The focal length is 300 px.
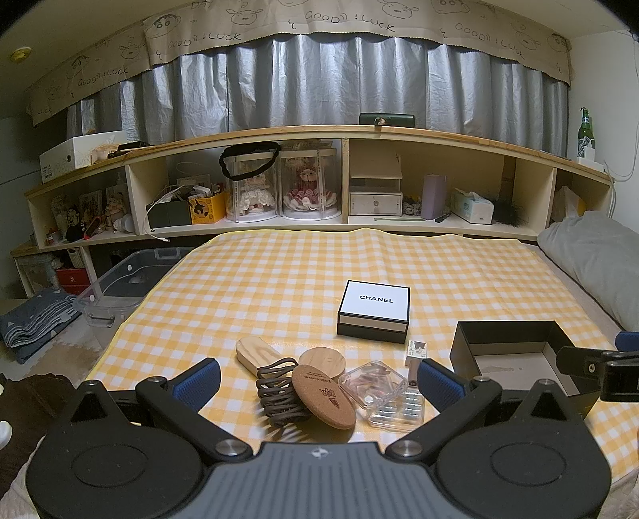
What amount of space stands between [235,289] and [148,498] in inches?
22.67

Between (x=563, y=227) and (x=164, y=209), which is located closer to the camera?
(x=563, y=227)

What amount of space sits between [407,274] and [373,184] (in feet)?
1.28

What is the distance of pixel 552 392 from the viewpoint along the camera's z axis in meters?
0.07

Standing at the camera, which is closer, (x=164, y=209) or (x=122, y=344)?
(x=122, y=344)

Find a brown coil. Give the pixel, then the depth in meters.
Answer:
[279,393], 0.326 meters

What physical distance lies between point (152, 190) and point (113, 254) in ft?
1.01

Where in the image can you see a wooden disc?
[322,361]

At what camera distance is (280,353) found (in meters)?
0.46

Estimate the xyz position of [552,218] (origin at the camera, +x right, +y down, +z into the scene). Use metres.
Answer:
(0.882, -0.274, 0.847)

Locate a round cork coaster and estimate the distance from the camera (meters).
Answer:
[323, 396], 0.327 meters

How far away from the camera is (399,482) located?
0.05m

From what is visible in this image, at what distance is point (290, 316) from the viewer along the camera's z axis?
0.53 meters

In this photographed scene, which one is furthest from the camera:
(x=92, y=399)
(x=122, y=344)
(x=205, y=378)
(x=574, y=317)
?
(x=574, y=317)

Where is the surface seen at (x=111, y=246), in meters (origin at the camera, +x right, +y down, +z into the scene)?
(-0.821, -0.177, 0.959)

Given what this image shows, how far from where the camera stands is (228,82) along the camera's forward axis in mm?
923

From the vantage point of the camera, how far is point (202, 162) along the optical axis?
99.4 centimetres

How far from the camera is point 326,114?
94.9 centimetres

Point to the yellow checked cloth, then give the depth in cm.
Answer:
[279, 280], 62.9 cm

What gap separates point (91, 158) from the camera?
2.475 ft

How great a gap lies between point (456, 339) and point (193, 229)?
816 mm
